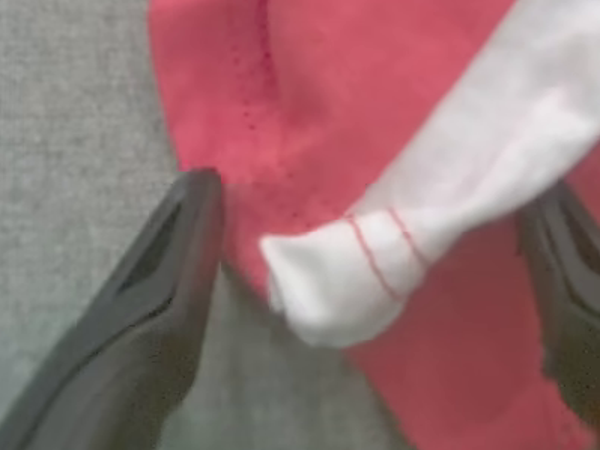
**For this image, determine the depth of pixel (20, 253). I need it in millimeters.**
Around 103 mm.

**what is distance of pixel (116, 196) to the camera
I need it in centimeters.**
Its depth is about 11.0 cm.

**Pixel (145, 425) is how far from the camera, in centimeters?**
Close to 7.9 cm.

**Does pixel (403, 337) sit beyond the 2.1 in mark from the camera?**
yes

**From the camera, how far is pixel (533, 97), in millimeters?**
It's 92 mm away.

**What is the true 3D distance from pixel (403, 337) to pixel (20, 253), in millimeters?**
approx 53 mm

